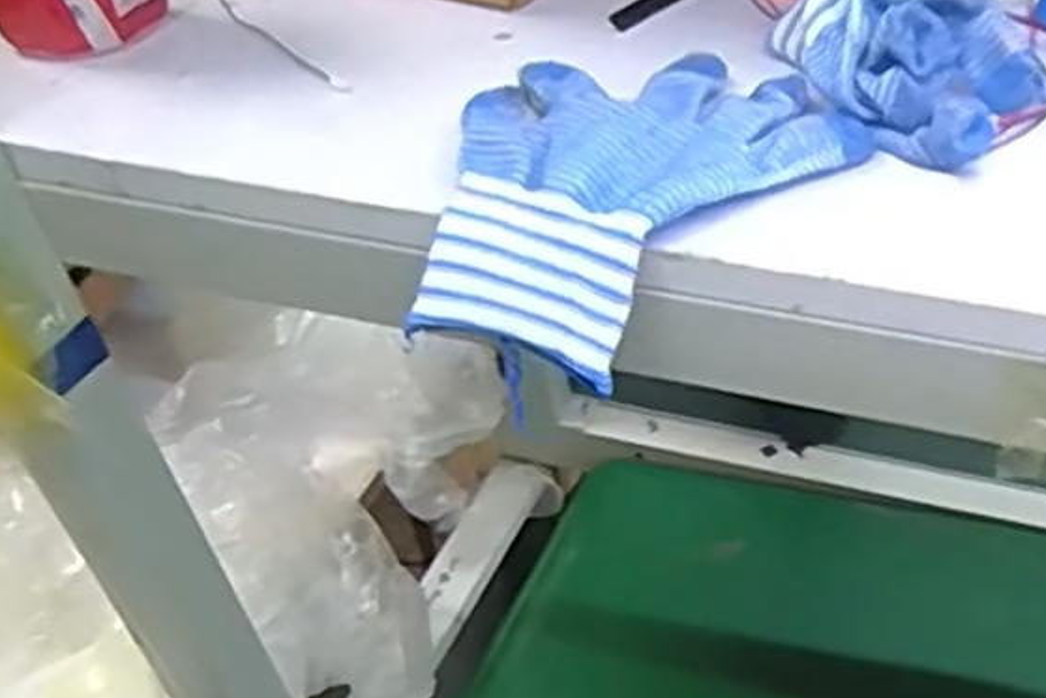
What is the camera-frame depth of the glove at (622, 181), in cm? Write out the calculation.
Opposite edges: (415, 335), (720, 60)
True span across the line of sight ≈ 15.0 cm
Apparent span = sqrt((720 - 415)^2 + (335 - 60)^2) = 411 px
Focal length ≈ 1120 px
Depth = focal length * true span / apparent span = 1120 * 15.0 / 411 = 40.9 cm
